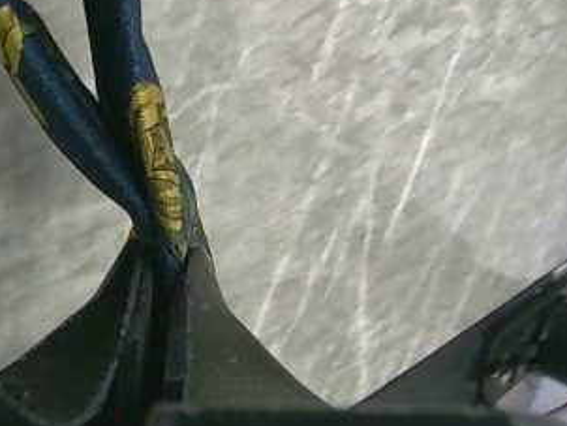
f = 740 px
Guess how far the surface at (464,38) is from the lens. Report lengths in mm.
379 millimeters

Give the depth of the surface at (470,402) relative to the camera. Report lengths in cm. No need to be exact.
56 centimeters

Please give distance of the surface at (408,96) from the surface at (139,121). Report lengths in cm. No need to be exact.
25 centimeters

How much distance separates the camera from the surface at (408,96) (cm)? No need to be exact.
36 centimeters

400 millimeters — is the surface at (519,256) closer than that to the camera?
No

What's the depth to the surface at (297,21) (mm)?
277 millimeters

